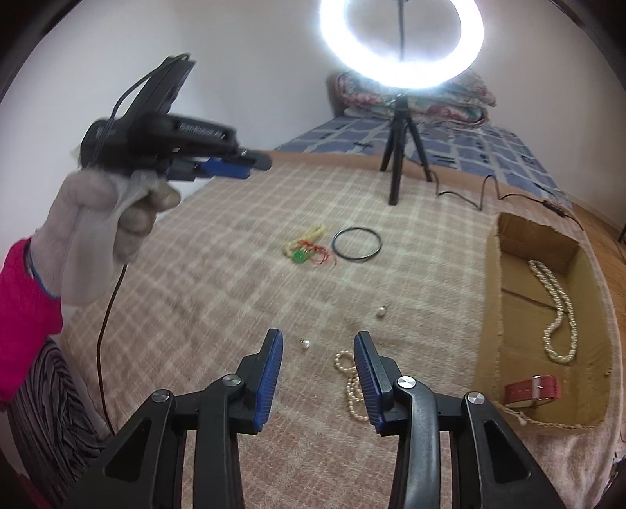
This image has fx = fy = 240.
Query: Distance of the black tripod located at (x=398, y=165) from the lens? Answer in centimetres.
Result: It's about 37.5 centimetres away.
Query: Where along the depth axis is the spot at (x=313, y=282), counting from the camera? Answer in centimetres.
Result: Maybe 29.5 centimetres.
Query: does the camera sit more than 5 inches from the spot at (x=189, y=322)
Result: Yes
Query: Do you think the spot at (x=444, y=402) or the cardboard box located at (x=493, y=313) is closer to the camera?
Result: The spot at (x=444, y=402) is in front.
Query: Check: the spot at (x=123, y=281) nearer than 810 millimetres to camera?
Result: Yes
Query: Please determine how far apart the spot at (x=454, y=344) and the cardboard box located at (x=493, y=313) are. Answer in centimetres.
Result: 5.3 centimetres
